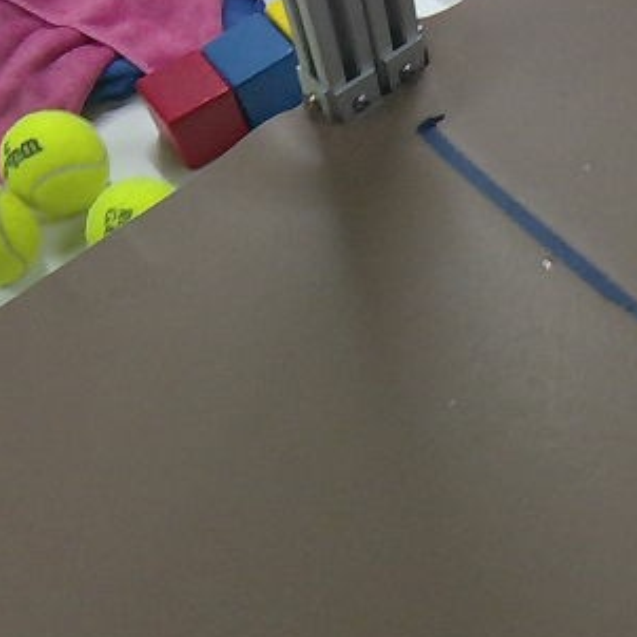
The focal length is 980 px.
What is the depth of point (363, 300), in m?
0.481
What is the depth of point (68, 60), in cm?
69.5
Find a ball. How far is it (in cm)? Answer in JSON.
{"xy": [51, 155], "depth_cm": 61.8}
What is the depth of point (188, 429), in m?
0.456
